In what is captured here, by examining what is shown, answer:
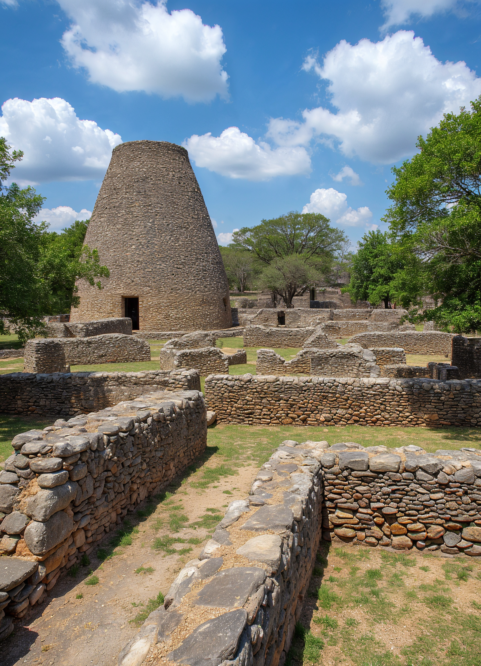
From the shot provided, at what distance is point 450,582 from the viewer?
4.09m

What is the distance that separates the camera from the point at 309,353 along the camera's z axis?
14406 millimetres

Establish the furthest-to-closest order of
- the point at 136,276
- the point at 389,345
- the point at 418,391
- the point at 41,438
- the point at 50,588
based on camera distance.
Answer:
the point at 136,276 > the point at 389,345 > the point at 418,391 > the point at 41,438 > the point at 50,588

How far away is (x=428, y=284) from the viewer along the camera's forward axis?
11133 mm

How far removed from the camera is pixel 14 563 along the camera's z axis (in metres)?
3.34

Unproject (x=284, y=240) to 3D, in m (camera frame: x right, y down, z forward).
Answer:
(6.49, -13.62, 54.66)

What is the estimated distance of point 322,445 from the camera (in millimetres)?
5895

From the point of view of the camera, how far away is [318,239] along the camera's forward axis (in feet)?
176

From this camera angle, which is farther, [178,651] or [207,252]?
[207,252]

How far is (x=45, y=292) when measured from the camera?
1095 cm

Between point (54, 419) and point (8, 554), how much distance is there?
684 centimetres

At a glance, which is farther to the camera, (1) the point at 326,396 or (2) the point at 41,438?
(1) the point at 326,396

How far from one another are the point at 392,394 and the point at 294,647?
7.28 m

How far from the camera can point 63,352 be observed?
49.9 feet

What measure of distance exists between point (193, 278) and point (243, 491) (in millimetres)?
23688

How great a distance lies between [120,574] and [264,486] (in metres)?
1.77

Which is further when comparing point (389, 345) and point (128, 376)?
point (389, 345)

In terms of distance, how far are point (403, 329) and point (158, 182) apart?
71.0 feet

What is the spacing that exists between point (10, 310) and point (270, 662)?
10198mm

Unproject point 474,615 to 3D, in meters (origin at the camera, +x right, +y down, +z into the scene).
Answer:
(2.25, 2.71, 3.56)

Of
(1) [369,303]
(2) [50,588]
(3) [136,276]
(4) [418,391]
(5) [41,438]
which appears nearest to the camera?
(2) [50,588]

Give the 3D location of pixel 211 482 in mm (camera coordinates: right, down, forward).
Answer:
(-496, 2562, 6359)

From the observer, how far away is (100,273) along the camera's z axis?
648 inches
